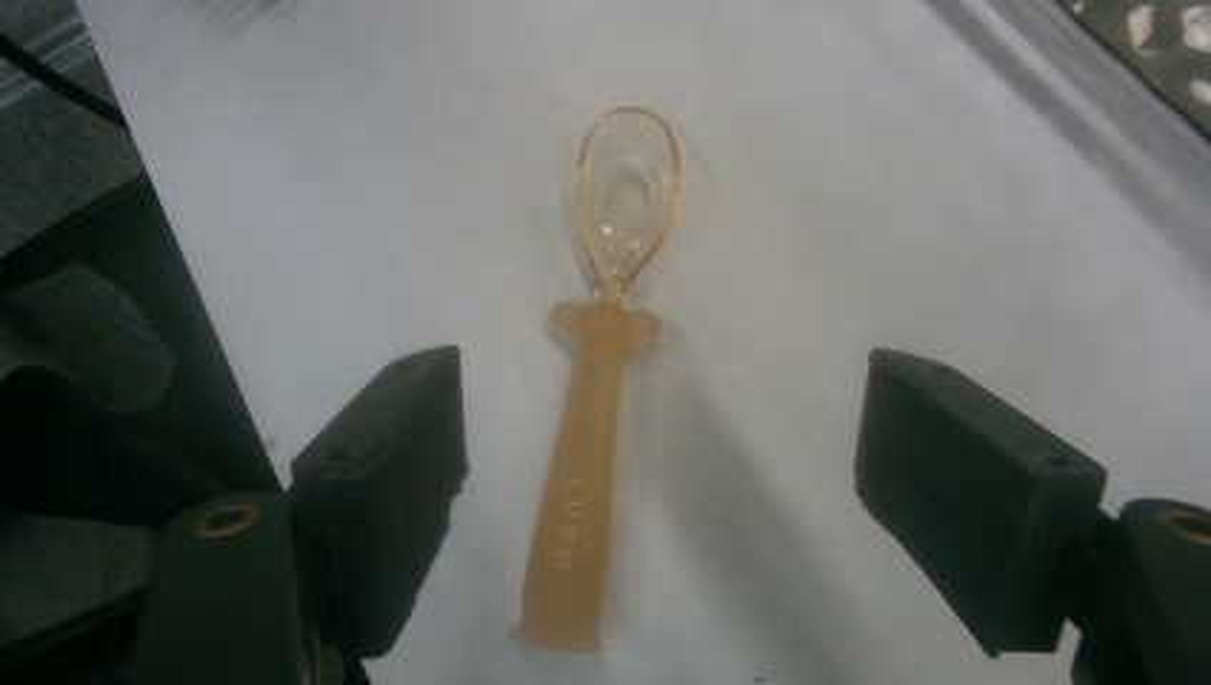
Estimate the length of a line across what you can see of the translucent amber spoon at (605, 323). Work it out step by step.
Physical span ≈ 14.1 cm
Endpoints: (557, 649), (637, 109)
Span in the image = √((637 - 557)² + (649 - 109)²) = 546 px
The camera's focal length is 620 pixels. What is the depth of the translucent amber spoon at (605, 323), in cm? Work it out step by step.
Distance from the camera = focal length · physical span / span in the image = 620 · 14.1 / 546 = 16.0 cm
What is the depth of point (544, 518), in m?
0.136
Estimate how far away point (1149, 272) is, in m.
0.153
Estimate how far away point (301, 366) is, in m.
0.169
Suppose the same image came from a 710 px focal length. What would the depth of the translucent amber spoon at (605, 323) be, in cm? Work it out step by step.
Distance from the camera = focal length · physical span / span in the image = 710 · 14.1 / 546 = 18.3 cm
